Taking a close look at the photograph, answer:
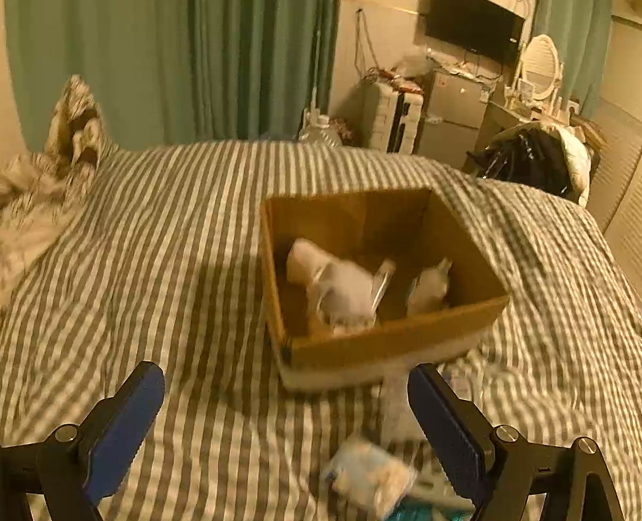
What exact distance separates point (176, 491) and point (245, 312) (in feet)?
0.669

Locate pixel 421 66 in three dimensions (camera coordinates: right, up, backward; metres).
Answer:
(0.646, 1.185, -1.684)

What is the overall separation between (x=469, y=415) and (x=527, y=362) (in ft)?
1.136

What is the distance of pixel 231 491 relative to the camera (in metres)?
0.215

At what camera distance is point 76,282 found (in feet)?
1.008

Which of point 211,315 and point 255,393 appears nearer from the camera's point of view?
point 255,393

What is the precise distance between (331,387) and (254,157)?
449mm

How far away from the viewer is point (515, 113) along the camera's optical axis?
1.700 m

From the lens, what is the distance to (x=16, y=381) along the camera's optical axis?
21.7 centimetres

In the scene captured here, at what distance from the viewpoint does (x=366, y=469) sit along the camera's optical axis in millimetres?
225

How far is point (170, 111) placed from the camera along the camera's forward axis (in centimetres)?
144.2

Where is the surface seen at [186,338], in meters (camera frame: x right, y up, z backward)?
(-0.139, -0.082, -0.313)

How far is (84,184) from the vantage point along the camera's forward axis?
14.29 inches

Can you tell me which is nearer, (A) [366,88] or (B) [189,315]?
(B) [189,315]

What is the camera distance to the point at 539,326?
14.54 inches

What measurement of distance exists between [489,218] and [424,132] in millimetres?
1385

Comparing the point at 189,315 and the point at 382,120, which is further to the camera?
the point at 382,120

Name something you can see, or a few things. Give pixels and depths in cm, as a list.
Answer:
- striped bedspread (171,253): 38.2 cm
- pale blue pouch (370,478): 21.9 cm
- open cardboard box (410,338): 24.4 cm
